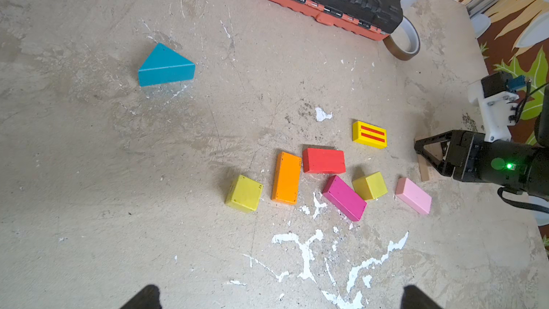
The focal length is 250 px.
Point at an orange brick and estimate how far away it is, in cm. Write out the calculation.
Position in the image: (285, 189)
Endpoints: (283, 202), (290, 154)
Size in the image = √((290 − 283)² + (202 − 154)²) = 49 px
Real size ≈ 5.8 cm
Depth = focal length × real size / size in the image = 250 × 5.8 / 49 = 29.6 cm
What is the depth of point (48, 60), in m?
0.241
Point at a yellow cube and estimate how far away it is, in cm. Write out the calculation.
Position in the image: (246, 189)
Endpoints: (239, 209), (251, 179)
Size in the image = √((251 − 239)² + (209 − 179)²) = 32 px
Real size ≈ 3.2 cm
Depth = focal length × real size / size in the image = 250 × 3.2 / 32 = 25.0 cm
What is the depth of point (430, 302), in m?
0.082
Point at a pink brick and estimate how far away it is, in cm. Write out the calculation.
Position in the image: (338, 192)
Endpoints: (327, 182), (362, 214)
Size in the image = √((362 − 327)² + (214 − 182)²) = 47 px
Real size ≈ 6.4 cm
Depth = focal length × real size / size in the image = 250 × 6.4 / 47 = 34.0 cm
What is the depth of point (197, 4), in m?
0.325
